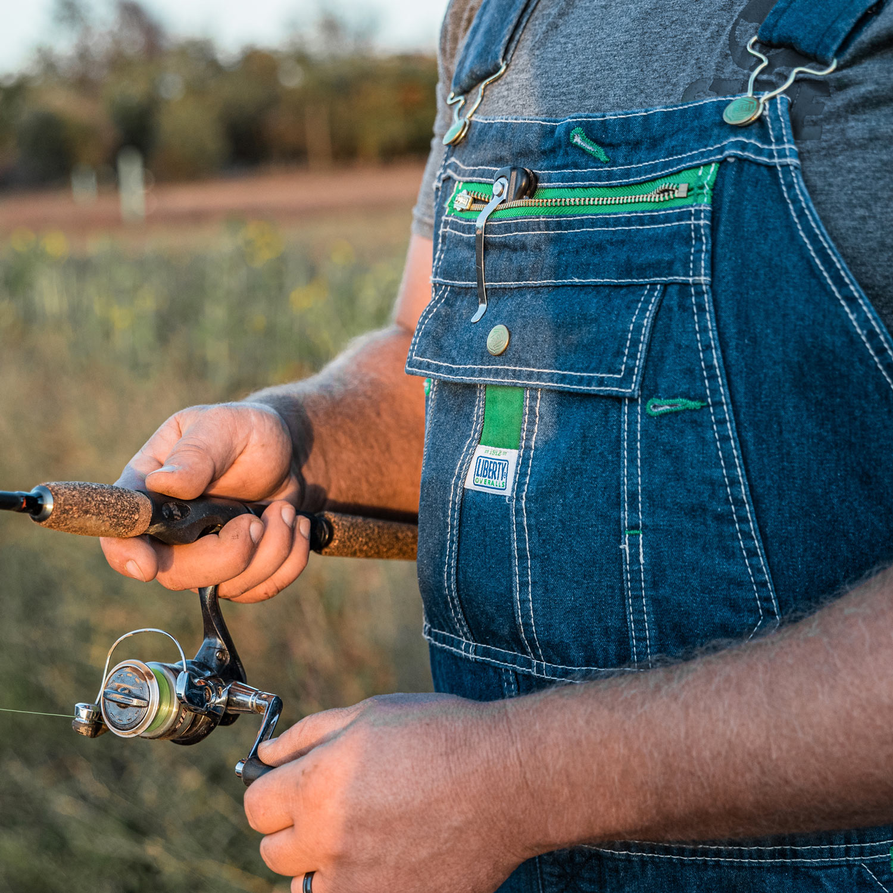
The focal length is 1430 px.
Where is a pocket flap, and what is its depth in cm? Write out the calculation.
Position in the image: (540, 337)
Edges: (414, 340), (649, 333)
Apparent size = √((649 - 414)² + (340 - 333)²) = 235 px
Physical size ≈ 13.3 cm
Depth = focal length × physical size / apparent size = 1430 × 13.3 / 235 = 80.9 cm
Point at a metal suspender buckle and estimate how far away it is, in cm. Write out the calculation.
Position in the image: (758, 103)
Edges: (723, 118), (836, 59)
Apparent size = √((836 - 723)² + (118 - 59)²) = 127 px
Physical size ≈ 6.6 cm
Depth = focal length × physical size / apparent size = 1430 × 6.6 / 127 = 74.3 cm
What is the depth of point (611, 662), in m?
0.778
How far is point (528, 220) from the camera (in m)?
0.833
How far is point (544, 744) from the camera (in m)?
0.691
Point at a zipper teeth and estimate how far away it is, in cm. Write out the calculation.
Position in the image: (578, 201)
Edges: (456, 197), (687, 185)
Apparent size = √((687 - 456)² + (197 - 185)²) = 231 px
Physical size ≈ 12.9 cm
Depth = focal length × physical size / apparent size = 1430 × 12.9 / 231 = 79.9 cm
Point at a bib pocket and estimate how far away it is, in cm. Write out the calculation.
Position in the image: (581, 442)
Edges: (567, 206), (592, 671)
Apparent size = √((592 - 567)² + (671 - 206)²) = 466 px
Physical size ≈ 25.6 cm
Depth = focal length × physical size / apparent size = 1430 × 25.6 / 466 = 78.6 cm
